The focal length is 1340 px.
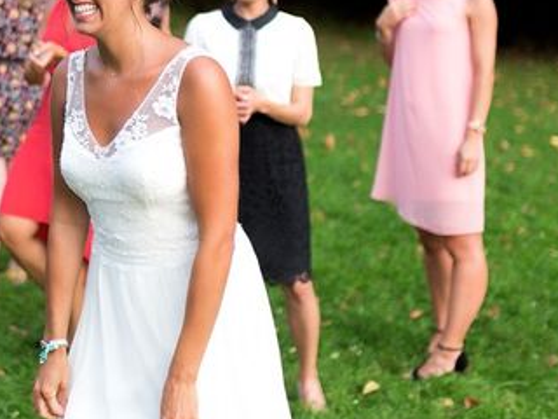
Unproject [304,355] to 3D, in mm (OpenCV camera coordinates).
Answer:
(116, 669, 6221)

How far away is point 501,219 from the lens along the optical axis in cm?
1007

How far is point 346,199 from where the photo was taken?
1043 centimetres

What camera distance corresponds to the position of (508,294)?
27.4 ft

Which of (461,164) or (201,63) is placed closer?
(201,63)

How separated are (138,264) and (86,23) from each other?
2.00 feet

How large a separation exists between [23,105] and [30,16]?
0.54 meters

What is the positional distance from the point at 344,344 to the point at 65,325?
152 inches

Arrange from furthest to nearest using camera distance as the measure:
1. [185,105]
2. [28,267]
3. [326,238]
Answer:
[326,238] → [28,267] → [185,105]

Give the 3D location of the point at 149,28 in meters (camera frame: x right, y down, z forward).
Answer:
(-0.33, -0.45, 3.35)

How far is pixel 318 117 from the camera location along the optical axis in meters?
13.7

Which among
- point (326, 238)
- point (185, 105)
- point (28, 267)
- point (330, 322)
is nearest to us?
point (185, 105)

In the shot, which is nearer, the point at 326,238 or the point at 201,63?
the point at 201,63

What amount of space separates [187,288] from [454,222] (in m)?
3.47

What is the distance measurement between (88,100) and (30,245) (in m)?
2.71

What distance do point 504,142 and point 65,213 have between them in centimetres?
976

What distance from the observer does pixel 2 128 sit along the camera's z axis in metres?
7.87

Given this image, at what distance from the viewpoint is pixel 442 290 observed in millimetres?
7076

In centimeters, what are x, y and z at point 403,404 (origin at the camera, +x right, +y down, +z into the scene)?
(58, 91, 635)

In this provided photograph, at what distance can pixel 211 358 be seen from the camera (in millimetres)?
3316

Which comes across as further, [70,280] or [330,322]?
[330,322]

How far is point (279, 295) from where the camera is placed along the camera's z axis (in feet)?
26.8

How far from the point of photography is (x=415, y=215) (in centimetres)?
670
